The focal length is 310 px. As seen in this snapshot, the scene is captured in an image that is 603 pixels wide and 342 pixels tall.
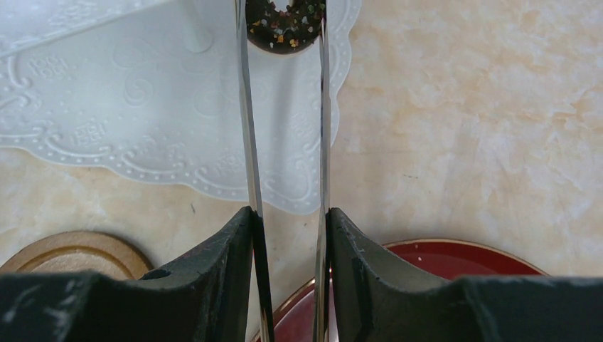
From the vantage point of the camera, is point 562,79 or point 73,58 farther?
point 562,79

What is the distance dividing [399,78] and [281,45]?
15.2 centimetres

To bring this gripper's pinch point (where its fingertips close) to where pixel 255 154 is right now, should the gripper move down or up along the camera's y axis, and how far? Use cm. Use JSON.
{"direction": "up", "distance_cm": 3.4}

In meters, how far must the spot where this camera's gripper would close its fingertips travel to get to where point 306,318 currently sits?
0.100

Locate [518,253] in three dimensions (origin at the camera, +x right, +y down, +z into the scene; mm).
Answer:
(174, 64, 244)

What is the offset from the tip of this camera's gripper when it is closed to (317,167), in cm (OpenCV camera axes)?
(1.6, -2.5, 8.3)

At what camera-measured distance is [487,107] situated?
27.0 centimetres

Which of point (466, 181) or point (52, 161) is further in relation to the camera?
point (466, 181)

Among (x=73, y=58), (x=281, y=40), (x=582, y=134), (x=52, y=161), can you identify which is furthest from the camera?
(x=582, y=134)

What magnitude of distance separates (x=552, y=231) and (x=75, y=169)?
1.236 feet

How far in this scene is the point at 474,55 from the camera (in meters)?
0.281

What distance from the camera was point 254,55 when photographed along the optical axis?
0.248 meters

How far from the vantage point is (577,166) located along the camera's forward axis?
26.7cm

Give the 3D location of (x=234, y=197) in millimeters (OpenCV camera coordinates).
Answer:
(-48, 18, 220)

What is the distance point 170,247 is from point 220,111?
106 mm

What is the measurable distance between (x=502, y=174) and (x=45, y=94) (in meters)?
0.364

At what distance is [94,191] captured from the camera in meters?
0.220

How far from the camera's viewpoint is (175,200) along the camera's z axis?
0.224m

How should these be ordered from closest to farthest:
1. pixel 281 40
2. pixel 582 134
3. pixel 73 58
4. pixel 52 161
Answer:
1. pixel 281 40
2. pixel 52 161
3. pixel 73 58
4. pixel 582 134

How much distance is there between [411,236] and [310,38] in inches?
6.49

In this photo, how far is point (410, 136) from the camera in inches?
10.07

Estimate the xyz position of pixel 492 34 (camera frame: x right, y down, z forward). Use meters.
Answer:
(0.181, -0.131, 0.288)

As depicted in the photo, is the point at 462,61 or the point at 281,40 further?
the point at 462,61

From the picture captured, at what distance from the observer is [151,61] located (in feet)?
0.785

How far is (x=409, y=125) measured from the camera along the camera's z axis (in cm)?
25.8

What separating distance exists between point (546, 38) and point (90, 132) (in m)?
0.409

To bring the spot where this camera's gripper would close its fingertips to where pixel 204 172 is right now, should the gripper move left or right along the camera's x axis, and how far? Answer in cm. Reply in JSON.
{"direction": "left", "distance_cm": 6.6}
